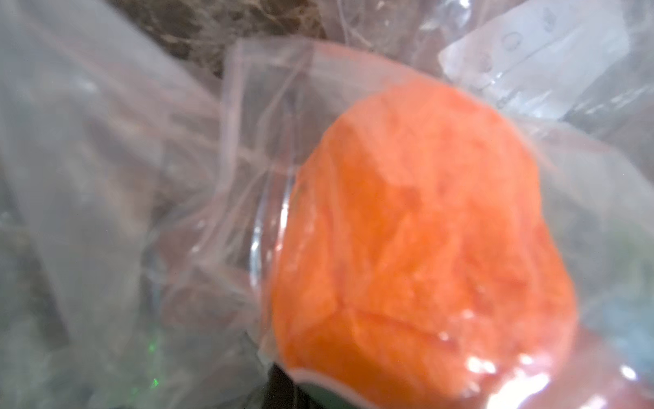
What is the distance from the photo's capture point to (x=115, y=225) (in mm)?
73

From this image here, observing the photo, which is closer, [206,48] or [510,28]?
[206,48]

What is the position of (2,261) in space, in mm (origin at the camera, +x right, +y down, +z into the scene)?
(-84, 14, 63)

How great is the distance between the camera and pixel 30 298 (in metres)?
0.067

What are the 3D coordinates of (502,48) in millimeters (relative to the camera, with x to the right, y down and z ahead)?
(67, -57, 110)

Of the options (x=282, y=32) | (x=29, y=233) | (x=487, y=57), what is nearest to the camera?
(x=29, y=233)

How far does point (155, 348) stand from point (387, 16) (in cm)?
13.1

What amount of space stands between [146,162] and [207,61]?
0.034m

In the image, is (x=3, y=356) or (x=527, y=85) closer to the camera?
(x=3, y=356)

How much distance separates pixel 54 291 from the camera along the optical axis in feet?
0.225

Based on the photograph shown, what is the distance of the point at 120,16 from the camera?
0.068 m

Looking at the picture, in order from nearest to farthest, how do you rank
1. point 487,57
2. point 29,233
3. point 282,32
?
point 29,233, point 282,32, point 487,57

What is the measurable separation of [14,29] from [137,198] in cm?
4.9

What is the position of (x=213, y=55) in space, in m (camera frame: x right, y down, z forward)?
(-0.036, -0.044, 0.080)

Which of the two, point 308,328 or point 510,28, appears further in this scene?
point 510,28

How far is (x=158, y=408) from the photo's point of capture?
0.274 feet

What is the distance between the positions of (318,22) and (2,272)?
115mm

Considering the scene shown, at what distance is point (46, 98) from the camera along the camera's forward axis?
0.207 feet

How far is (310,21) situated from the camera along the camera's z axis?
0.091 meters

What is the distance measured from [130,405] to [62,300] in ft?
0.120

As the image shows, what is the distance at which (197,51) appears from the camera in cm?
7.7

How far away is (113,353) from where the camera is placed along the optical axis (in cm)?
7.7
